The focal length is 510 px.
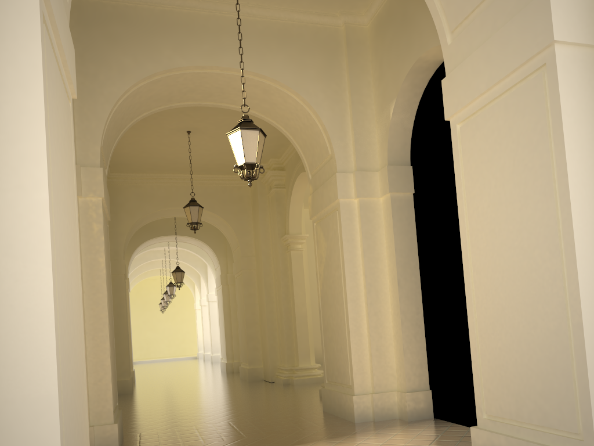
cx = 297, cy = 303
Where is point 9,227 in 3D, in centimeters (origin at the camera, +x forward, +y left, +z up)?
(273, 154, 41)

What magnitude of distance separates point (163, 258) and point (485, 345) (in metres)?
25.9

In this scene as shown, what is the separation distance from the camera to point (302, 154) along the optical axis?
31.1ft

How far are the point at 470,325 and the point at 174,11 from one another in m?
6.37

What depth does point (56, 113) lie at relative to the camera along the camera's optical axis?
3270mm

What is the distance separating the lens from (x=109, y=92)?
287 inches

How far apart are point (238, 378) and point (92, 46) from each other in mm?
12007

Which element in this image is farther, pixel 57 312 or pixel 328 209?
pixel 328 209

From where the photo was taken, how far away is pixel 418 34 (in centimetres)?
700

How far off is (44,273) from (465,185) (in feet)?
13.0

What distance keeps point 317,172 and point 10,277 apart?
7.09m

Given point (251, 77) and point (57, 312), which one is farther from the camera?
point (251, 77)

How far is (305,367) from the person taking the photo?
1433 cm

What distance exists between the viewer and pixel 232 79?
26.9 feet

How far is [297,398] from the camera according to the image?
1131 centimetres

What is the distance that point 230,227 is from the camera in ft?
53.8

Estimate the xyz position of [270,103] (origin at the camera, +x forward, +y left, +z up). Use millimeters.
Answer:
(8759, 465, 3463)

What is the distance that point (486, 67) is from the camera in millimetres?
4617

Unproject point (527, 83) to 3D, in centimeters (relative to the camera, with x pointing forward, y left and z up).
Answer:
(420, -191, 182)

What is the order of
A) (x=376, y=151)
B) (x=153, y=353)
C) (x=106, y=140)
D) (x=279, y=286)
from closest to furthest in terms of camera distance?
(x=106, y=140) < (x=376, y=151) < (x=279, y=286) < (x=153, y=353)

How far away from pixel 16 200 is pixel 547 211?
377 centimetres

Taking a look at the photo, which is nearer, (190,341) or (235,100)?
(235,100)

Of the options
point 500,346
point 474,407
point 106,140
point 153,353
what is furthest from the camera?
point 153,353
